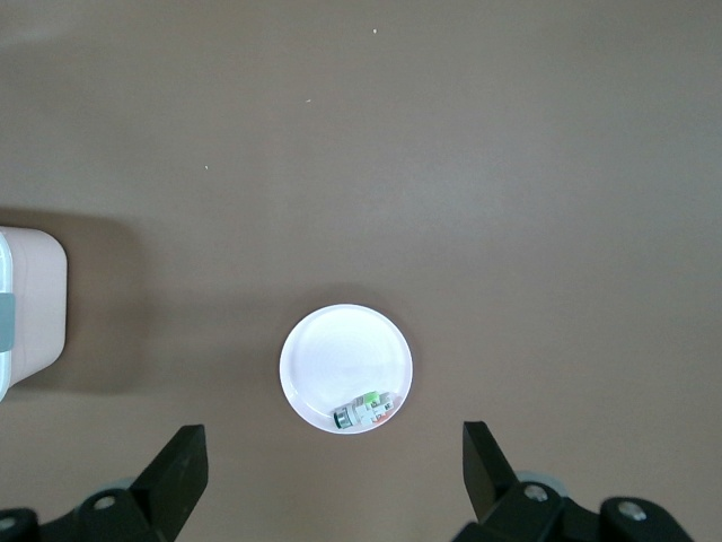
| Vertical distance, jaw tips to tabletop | 45 cm |
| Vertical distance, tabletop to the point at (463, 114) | 0 cm |
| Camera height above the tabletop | 61 cm |
